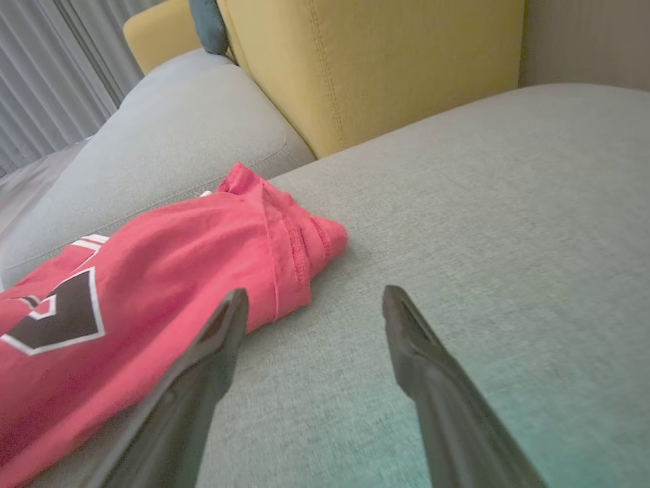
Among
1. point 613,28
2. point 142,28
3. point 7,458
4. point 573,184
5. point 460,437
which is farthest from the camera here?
point 142,28

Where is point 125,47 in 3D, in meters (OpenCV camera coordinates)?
(-1.735, -1.714, 2.913)

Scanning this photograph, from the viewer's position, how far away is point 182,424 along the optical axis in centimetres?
6.2

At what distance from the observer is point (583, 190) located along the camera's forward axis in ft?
0.69

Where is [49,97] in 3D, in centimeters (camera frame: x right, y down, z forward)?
(-245.8, -130.7, 289.9)

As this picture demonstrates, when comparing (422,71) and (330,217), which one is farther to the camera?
(422,71)

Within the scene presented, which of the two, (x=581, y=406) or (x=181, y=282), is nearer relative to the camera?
(x=581, y=406)

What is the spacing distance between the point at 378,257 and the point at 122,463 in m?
0.17

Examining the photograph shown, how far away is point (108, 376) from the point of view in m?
0.15

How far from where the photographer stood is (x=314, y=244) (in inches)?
7.63

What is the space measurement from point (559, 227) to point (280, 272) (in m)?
0.16

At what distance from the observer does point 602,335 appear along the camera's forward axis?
0.14 m

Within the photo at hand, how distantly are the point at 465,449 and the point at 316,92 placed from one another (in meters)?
0.48

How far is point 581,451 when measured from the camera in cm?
11.1

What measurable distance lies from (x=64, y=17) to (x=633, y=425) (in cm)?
388.0

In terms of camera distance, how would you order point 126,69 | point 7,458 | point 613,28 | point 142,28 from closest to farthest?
1. point 7,458
2. point 613,28
3. point 142,28
4. point 126,69

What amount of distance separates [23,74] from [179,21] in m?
1.70

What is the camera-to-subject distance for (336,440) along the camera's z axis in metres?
0.13

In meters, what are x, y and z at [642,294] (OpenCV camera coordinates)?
(0.141, 0.022, 0.148)

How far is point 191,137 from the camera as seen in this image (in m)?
0.61

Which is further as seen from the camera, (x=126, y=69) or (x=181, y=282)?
(x=126, y=69)

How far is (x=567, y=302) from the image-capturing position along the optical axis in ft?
0.50

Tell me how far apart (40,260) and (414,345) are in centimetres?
60.7
